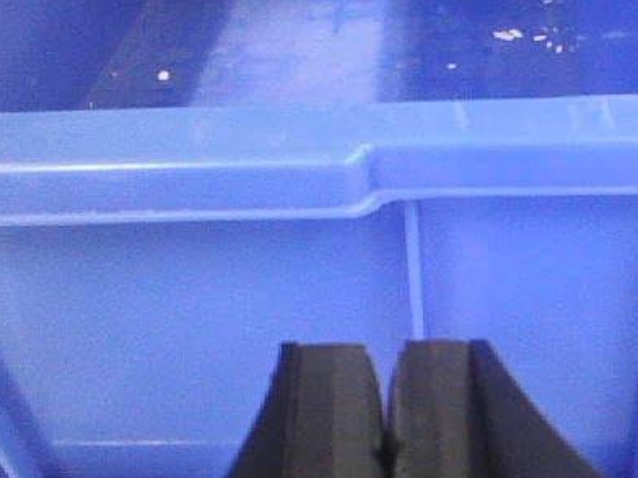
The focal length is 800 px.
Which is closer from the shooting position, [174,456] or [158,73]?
[174,456]

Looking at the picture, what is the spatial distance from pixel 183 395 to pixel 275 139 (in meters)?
0.103

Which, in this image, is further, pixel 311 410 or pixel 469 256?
pixel 469 256

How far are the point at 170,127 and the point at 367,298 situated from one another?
0.218 ft

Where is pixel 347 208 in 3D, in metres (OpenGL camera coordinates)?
(0.006, 0.006, -0.171)

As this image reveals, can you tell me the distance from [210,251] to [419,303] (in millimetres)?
53

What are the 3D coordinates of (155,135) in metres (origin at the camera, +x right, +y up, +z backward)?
(-0.035, 0.022, -0.177)

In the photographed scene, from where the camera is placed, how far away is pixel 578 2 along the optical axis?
1.610 feet

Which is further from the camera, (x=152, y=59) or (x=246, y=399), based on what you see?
(x=152, y=59)

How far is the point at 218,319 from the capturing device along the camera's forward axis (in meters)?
0.219

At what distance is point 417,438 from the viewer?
0.302 feet

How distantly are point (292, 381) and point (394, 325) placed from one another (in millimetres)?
113

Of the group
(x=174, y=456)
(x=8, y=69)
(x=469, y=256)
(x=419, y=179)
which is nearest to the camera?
(x=419, y=179)

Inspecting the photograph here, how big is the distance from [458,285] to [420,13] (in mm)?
401

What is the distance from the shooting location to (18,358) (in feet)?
0.793

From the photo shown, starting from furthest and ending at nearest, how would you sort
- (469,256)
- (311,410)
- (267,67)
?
(267,67)
(469,256)
(311,410)

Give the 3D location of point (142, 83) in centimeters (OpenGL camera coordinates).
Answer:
(-11.3, 10.1, -52.6)

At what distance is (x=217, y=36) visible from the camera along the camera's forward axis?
0.568 metres

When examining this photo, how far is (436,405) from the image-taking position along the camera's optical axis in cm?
9.8

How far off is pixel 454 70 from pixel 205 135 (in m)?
0.352

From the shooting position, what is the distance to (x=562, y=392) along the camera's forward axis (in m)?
0.232

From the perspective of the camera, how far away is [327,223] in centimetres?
19.1

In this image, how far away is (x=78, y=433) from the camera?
26.3cm
